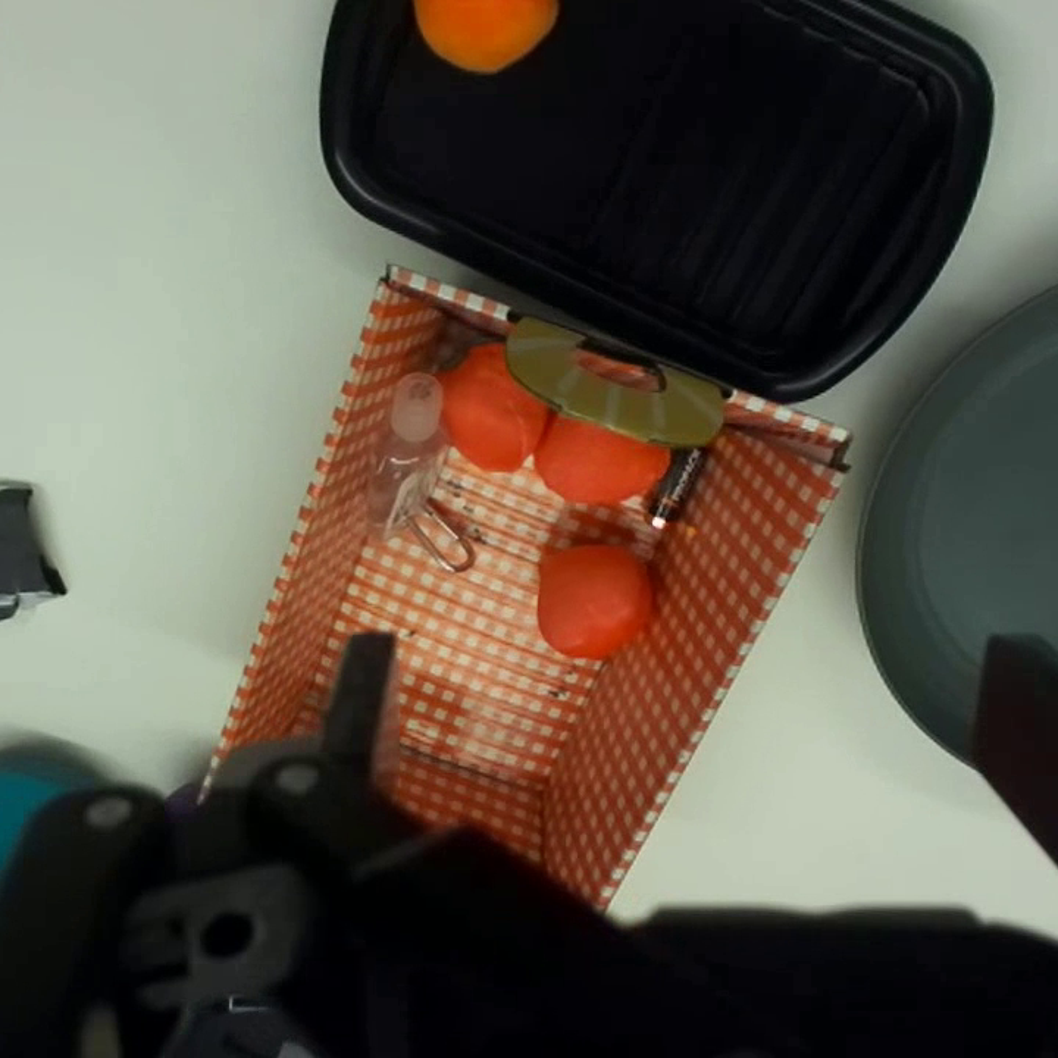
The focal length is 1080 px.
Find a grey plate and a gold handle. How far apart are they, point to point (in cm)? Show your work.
Grey plate: at (1029, 441), depth ≈ 46.8 cm
Gold handle: at (559, 366), depth ≈ 36.6 cm
Difference across the image ≈ 21.3 cm
Depth difference = 46.8 - 36.6 = 10.2 cm
Straight-line distance = √(difference across the image² + depth difference²) = √(21.3² + 10.2²) = 23.6 cm
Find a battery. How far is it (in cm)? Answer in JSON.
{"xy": [678, 485], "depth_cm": 47.8}
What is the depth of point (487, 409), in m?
0.437
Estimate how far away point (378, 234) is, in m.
0.470
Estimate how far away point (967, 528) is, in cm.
48.4
